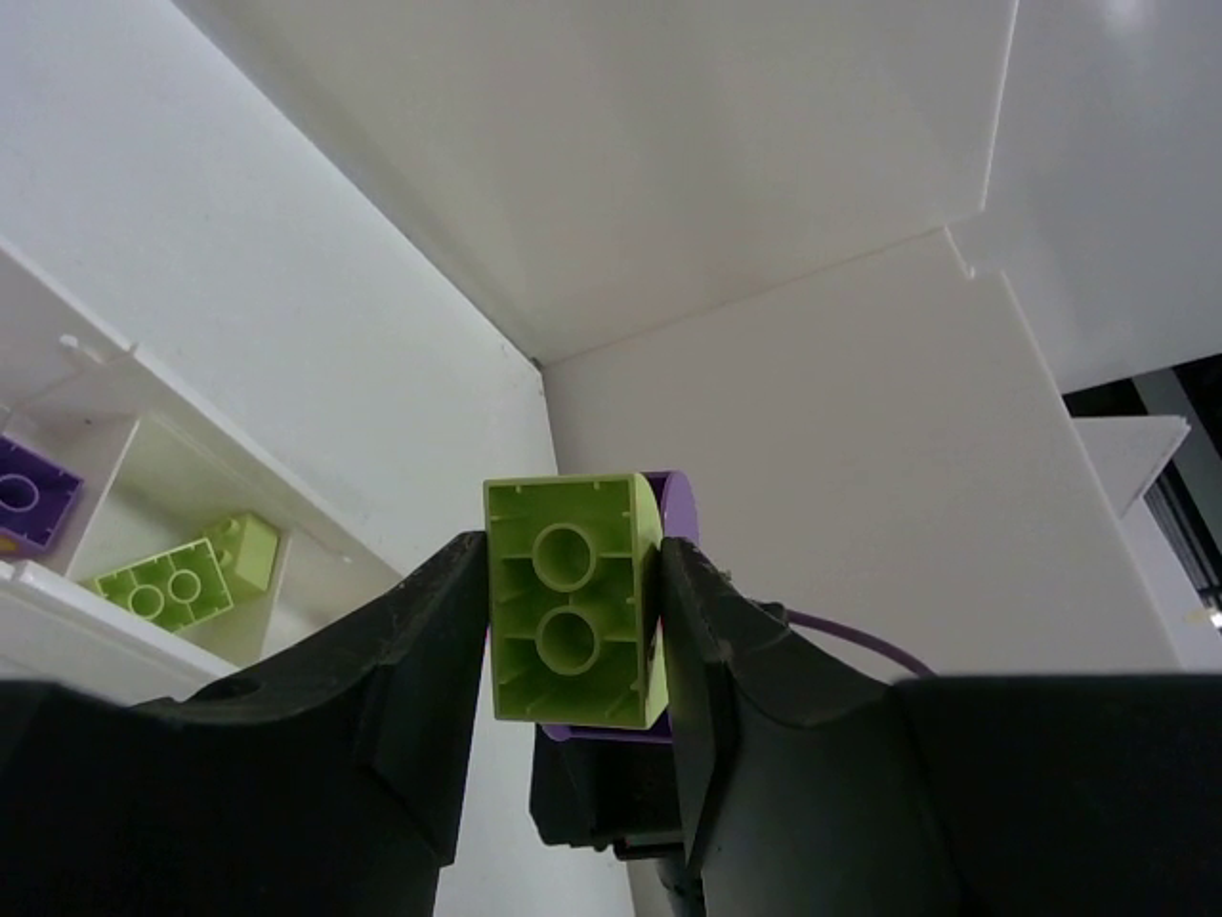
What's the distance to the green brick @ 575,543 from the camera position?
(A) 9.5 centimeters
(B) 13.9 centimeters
(B) 13.9 centimeters
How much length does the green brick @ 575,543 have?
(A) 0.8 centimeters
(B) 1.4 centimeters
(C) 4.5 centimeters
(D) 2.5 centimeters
(C) 4.5 centimeters
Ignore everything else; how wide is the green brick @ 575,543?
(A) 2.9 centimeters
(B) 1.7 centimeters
(A) 2.9 centimeters
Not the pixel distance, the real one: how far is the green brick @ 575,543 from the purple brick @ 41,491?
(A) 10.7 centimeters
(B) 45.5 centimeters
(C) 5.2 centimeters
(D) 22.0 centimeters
(D) 22.0 centimeters
